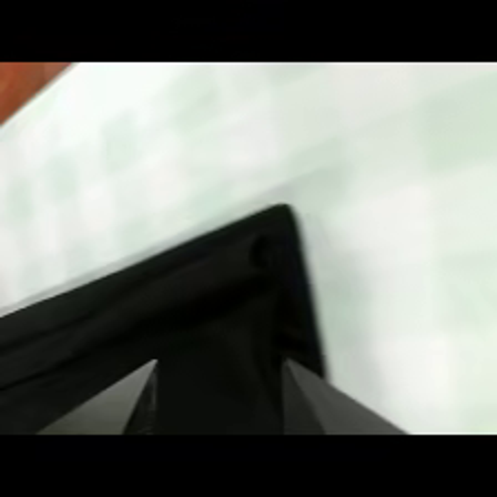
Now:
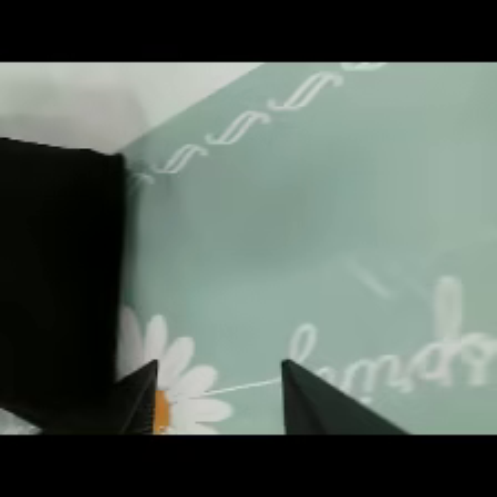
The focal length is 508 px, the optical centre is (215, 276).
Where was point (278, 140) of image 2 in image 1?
out of view
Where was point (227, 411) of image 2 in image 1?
out of view
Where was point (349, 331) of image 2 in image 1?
out of view
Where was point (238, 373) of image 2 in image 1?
out of view
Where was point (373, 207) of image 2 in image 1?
out of view
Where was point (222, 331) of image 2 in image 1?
out of view
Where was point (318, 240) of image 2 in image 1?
out of view
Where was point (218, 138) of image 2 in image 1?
out of view
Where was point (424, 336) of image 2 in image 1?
out of view
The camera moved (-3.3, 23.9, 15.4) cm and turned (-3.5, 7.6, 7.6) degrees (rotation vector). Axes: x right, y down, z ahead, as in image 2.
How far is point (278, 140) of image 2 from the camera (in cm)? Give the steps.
In image 1: out of view, so can't triangulate
Estimated depth ≈ 23.0 cm
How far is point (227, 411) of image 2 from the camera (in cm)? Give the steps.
In image 1: out of view, so can't triangulate
Estimated depth ≈ 28.2 cm
